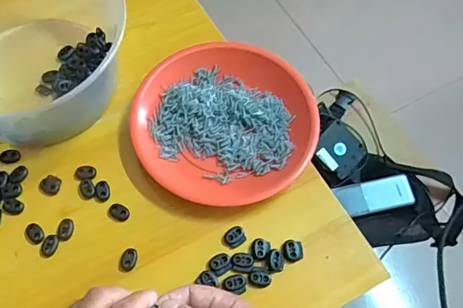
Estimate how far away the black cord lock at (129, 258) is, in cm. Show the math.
Endpoints: (128, 248), (128, 272)
Physical span ≈ 2.4 cm
Apparent span = 272 − 248 = 24 px
Focal length ≈ 440 px
Depth = focal length × physical span / apparent span = 440 × 2.4 / 24 = 44.0 cm
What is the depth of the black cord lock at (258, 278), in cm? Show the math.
Endpoints: (248, 278), (271, 278)
Physical span ≈ 2.3 cm
Apparent span = 271 − 248 = 23 px
Depth = focal length × physical span / apparent span = 440 × 2.3 / 23 = 44.0 cm
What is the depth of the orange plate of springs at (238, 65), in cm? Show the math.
Endpoints: (129, 124), (320, 124)
Physical span ≈ 20.5 cm
Apparent span = 320 − 129 = 191 px
Depth = focal length × physical span / apparent span = 440 × 20.5 / 191 = 47.2 cm
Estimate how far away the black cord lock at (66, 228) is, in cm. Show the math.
Endpoints: (65, 218), (65, 241)
Physical span ≈ 2.3 cm
Apparent span = 241 − 218 = 23 px
Depth = focal length × physical span / apparent span = 440 × 2.3 / 23 = 44.0 cm
